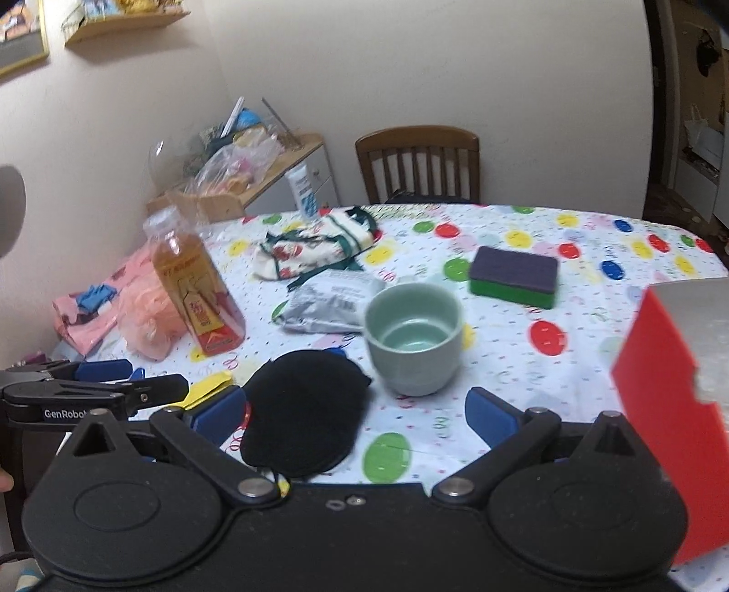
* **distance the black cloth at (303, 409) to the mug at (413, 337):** 0.122 meters
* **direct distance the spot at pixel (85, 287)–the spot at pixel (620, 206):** 1.721 meters
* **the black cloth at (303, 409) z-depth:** 0.278 meters
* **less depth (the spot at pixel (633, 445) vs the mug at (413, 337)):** the spot at pixel (633, 445)
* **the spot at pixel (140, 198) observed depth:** 0.771 meters
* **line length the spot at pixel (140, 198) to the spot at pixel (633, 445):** 1.043 meters
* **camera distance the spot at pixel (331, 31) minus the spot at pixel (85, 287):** 0.223 meters
